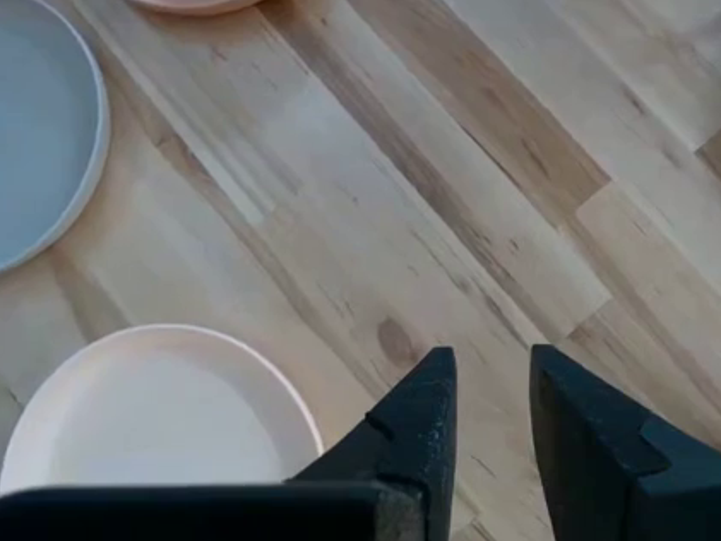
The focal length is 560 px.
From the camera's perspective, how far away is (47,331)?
0.37 meters

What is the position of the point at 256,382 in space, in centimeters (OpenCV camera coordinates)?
(-5.8, 6.4, 32.7)

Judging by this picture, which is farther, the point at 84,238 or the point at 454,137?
the point at 84,238

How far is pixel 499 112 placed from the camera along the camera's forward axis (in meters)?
0.32

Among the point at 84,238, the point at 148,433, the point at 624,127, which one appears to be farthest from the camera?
the point at 84,238

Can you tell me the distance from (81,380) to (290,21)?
0.25 metres

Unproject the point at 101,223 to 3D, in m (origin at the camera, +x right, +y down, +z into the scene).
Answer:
(-0.157, -0.029, 0.369)

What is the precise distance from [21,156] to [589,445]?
1.351 ft

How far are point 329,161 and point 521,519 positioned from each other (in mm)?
231

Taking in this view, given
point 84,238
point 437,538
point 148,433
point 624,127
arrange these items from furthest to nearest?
point 84,238, point 148,433, point 624,127, point 437,538

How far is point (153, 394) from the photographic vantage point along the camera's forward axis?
1.133 feet

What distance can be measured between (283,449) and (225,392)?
0.05 m

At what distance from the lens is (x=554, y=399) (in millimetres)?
83

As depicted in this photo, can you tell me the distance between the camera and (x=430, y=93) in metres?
0.33

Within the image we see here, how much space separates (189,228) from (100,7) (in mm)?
163

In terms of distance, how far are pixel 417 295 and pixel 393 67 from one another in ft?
0.46

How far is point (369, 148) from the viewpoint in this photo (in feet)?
1.10

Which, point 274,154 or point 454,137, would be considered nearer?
point 454,137

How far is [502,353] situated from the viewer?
302 mm

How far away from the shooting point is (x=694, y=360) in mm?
278

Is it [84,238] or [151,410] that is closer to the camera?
[151,410]

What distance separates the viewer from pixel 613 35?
1.009 ft

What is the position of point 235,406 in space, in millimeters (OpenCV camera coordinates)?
(-70, 78, 333)
